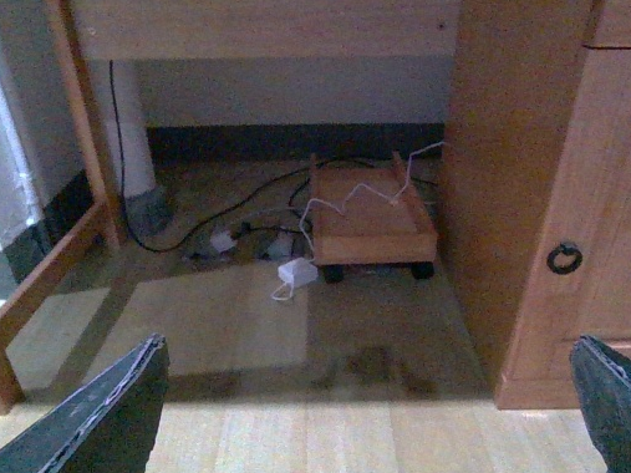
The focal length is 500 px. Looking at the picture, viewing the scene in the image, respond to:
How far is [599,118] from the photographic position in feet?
1.684

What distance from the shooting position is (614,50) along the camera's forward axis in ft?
1.566

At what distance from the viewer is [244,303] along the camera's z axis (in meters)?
0.986

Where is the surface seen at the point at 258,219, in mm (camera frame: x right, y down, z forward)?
(-146, -43, 1278)

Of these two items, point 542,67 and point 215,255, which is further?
point 215,255

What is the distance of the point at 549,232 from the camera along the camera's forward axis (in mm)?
586

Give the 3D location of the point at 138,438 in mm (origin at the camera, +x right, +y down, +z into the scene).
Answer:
(-31, 36, 87)

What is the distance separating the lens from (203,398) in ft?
2.568

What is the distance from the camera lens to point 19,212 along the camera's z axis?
0.982 m

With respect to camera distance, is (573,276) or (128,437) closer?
(128,437)

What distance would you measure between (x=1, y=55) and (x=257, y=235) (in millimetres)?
617

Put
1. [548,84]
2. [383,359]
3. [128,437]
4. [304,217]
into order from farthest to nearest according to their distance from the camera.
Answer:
[304,217]
[383,359]
[548,84]
[128,437]

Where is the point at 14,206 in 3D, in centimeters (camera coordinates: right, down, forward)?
(-58.5, -5.9, 96.7)

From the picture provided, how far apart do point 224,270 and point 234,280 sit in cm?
4.6

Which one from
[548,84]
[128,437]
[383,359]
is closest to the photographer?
[128,437]

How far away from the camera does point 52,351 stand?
875mm

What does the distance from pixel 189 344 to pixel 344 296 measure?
12.27 inches

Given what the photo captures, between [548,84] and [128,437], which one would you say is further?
[548,84]

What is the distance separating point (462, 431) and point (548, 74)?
501 mm

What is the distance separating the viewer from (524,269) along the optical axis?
63.6cm

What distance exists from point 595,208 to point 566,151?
0.086m

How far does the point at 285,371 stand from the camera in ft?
2.730

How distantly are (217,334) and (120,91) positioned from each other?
0.567 metres
